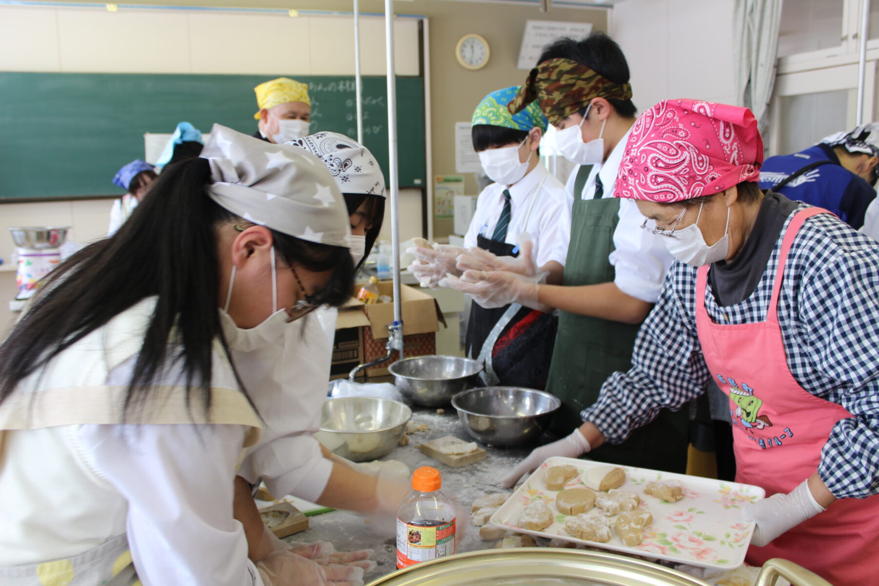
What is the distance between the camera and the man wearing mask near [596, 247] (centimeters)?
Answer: Approximately 191.0 centimeters.
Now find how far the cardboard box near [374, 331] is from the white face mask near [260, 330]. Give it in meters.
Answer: That's roughly 1.479 meters.
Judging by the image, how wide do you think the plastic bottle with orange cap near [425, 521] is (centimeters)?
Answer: I'd say 8.1 centimeters.
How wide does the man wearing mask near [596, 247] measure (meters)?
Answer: 0.447 meters
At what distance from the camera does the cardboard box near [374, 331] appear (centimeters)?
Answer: Somewhere near 258.1 centimeters.
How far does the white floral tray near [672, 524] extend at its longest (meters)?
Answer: 0.392 meters or so.
